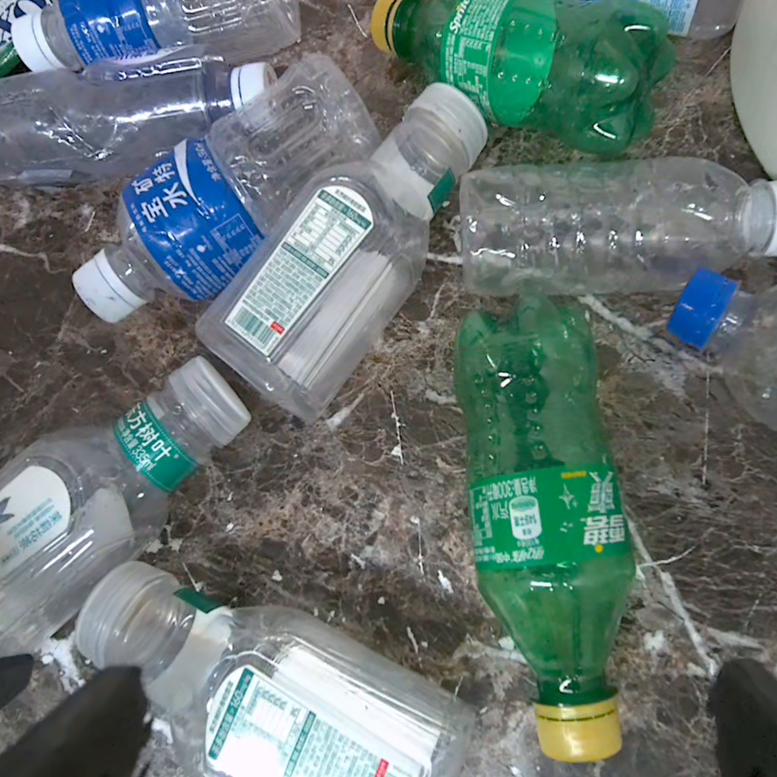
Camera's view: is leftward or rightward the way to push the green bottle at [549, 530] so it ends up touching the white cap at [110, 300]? leftward
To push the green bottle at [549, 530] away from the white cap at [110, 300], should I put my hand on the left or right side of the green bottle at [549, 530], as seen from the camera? left
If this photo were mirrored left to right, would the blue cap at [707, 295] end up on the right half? no
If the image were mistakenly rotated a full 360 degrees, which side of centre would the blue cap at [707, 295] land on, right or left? right
